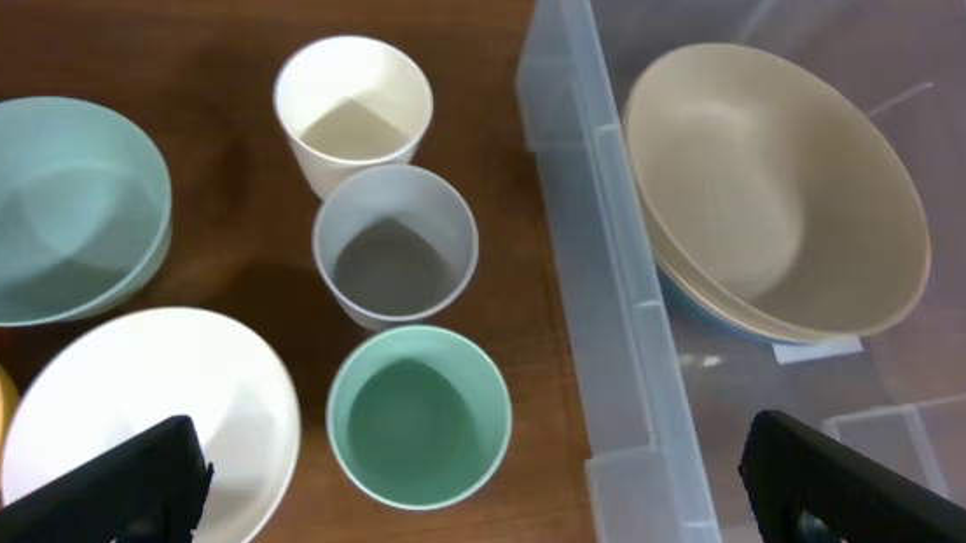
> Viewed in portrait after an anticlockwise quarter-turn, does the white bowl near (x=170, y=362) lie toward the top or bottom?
bottom
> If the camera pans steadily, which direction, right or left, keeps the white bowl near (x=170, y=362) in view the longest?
left
